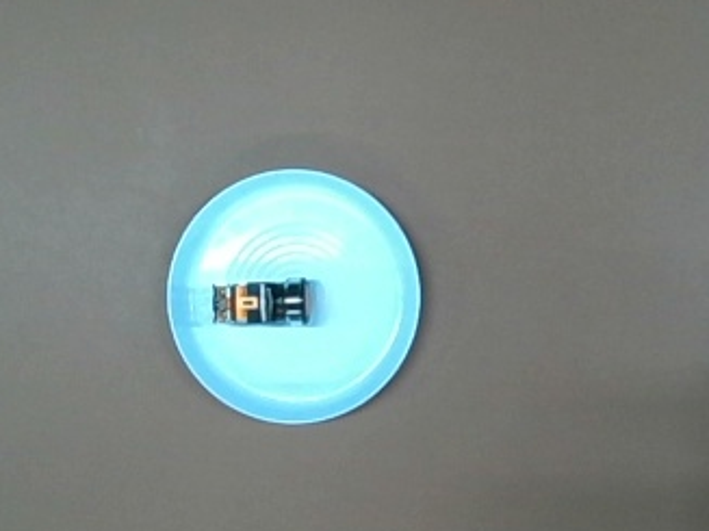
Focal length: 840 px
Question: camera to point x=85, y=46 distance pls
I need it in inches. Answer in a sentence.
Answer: Point x=85, y=46 lies at roughly 26.0 inches from the camera.

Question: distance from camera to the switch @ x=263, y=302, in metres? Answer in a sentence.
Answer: The switch @ x=263, y=302 has a depth from the camera of 0.601 metres.

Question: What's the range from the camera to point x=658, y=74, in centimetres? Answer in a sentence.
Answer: From the viewpoint of this photo, point x=658, y=74 is 61.8 centimetres away.

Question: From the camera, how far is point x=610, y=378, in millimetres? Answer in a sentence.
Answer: Point x=610, y=378 has a depth from the camera of 611 millimetres.

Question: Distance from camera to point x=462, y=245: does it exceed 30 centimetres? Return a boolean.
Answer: True

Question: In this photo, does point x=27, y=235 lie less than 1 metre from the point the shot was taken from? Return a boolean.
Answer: True

